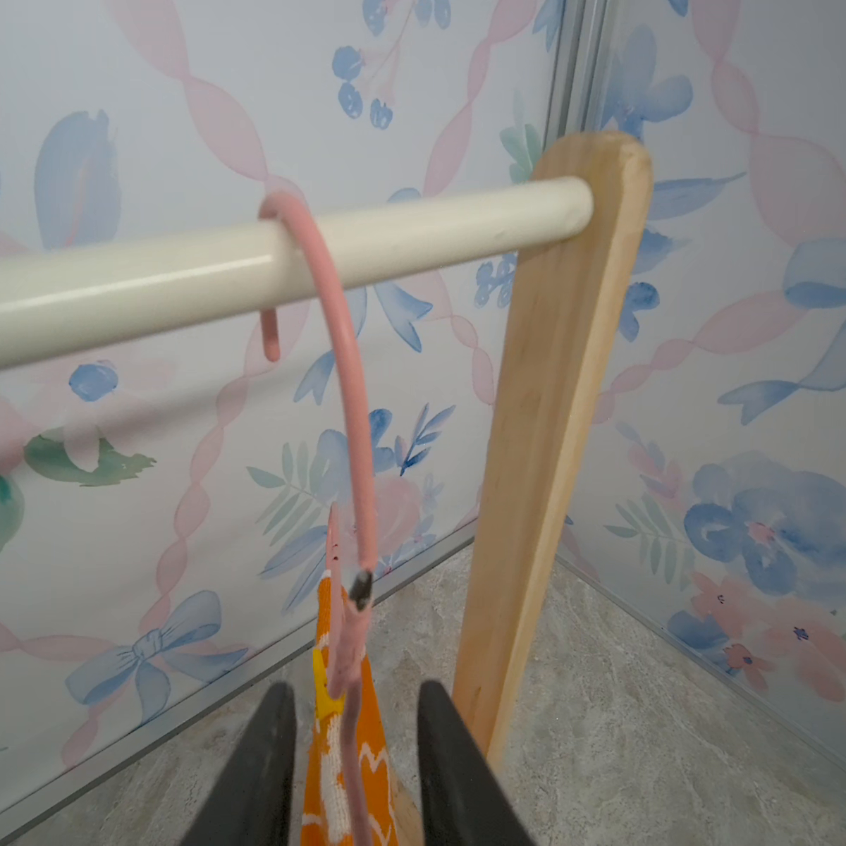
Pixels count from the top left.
To back off from the post at (571, 283), should the gripper slide right or left?
Answer:
left
Approaching the post at (571, 283): gripper up or down in frame?
Answer:
up
